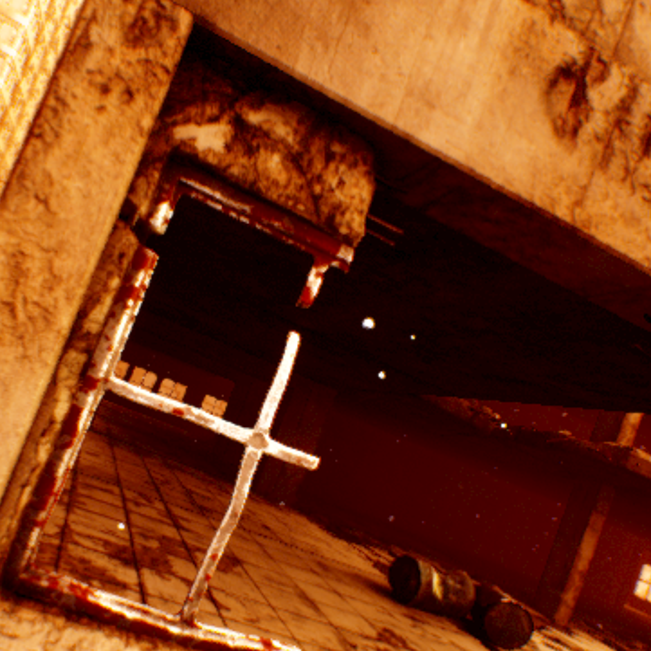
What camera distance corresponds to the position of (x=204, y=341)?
11726 mm

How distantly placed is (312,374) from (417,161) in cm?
933

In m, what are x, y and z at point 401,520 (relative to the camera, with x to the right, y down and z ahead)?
(2.34, 6.39, 18.76)

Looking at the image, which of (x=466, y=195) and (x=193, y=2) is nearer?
(x=193, y=2)

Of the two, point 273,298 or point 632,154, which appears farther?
point 273,298

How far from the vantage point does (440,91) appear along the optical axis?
7.41 ft

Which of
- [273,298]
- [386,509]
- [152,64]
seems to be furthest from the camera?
[386,509]

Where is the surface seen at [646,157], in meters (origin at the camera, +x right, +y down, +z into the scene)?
(1.23, -0.64, 2.60)

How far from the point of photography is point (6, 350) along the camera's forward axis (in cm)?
163

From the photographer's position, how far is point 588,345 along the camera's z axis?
176 inches

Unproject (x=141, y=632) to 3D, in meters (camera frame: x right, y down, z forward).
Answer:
(-0.65, 1.09, 1.87)

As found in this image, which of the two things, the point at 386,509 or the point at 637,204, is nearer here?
the point at 637,204

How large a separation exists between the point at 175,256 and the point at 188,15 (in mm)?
4451

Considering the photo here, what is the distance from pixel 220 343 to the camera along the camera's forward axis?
38.9ft

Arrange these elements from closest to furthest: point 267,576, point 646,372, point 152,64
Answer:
point 152,64
point 646,372
point 267,576

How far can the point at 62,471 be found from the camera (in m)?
1.82

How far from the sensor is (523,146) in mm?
2383

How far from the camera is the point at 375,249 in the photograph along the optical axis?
407 centimetres

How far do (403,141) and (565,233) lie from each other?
2.51 feet

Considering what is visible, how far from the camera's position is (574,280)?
286 cm

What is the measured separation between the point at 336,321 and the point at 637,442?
19.2 metres

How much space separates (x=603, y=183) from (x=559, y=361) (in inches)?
112

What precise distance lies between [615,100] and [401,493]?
57.4 feet
